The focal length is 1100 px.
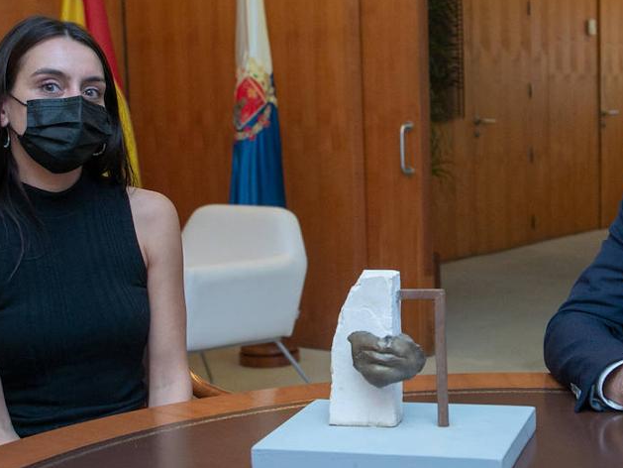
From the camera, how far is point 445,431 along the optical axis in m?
1.37

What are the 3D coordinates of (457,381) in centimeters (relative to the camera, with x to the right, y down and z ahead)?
(23, 23, 172)

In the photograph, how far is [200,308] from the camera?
3.75 metres

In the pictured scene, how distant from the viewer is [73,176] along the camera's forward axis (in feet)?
6.86

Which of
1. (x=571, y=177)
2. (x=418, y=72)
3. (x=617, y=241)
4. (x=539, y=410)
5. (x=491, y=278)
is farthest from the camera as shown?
(x=571, y=177)

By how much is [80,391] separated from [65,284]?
190mm

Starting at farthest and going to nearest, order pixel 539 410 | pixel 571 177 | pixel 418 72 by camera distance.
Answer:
pixel 571 177 > pixel 418 72 > pixel 539 410

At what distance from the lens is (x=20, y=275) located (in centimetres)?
197

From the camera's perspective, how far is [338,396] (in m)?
1.43

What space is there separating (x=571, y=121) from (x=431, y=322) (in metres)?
4.88

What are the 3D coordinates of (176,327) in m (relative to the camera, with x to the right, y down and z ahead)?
(-0.25, 0.17, 2.10)

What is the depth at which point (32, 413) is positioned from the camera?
198 centimetres

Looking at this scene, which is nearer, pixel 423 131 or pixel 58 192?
pixel 58 192

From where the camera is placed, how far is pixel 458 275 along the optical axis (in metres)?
7.56

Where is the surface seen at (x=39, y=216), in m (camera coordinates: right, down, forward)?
(-0.49, -0.03, 2.03)

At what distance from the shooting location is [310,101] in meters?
5.18

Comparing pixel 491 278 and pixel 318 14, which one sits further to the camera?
pixel 491 278

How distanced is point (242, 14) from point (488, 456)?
13.3 feet

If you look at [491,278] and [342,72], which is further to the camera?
[491,278]

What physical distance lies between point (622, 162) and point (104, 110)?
8.69 metres

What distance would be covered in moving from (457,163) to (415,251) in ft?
10.5

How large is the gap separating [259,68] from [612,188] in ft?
19.1

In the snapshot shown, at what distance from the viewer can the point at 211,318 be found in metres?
3.79
